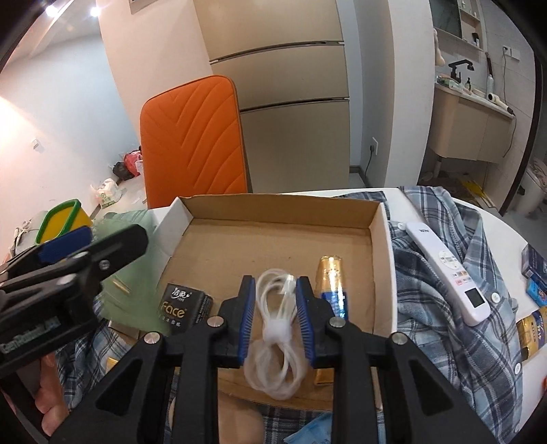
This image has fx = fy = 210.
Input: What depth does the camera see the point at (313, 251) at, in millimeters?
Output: Maybe 213 millimeters.
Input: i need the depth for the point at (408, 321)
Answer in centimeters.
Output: Somewhere near 14.3 centimeters.
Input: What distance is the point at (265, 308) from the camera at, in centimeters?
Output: 17.3 centimeters, roughly.
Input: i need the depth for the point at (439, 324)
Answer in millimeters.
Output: Its depth is about 126 millimeters.
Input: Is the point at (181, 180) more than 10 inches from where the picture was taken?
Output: yes
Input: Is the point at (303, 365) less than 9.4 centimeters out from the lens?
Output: no
